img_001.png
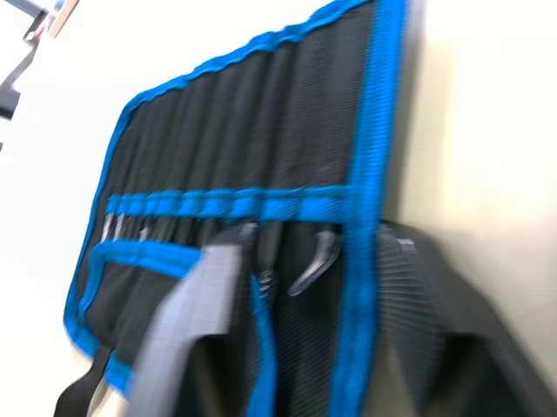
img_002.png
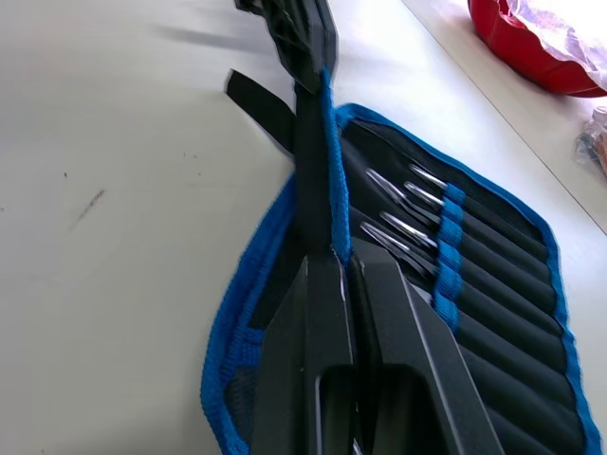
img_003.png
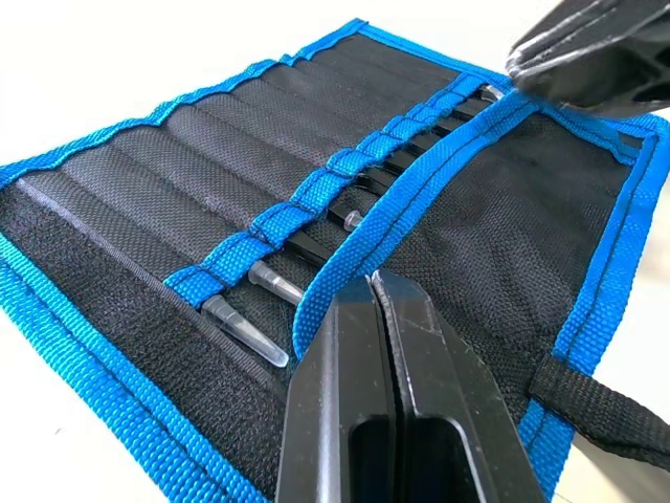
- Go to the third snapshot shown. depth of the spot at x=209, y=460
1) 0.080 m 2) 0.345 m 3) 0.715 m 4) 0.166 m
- 1)
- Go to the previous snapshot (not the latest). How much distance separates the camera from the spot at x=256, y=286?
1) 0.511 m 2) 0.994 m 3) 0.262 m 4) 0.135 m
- 4)
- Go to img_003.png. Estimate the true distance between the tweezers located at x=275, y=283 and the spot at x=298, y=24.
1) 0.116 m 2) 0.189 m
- 2)
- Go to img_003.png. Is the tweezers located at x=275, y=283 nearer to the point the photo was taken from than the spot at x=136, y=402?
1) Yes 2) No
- 2)
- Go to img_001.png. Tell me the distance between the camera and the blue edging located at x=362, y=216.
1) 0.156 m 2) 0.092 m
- 2)
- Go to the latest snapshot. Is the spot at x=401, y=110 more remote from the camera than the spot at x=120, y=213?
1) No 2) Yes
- 2)
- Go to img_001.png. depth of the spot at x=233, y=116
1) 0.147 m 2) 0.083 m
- 1)
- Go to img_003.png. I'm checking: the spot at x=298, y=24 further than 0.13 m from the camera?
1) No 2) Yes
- 2)
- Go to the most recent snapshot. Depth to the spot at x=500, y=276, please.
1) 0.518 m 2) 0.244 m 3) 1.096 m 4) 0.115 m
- 4)
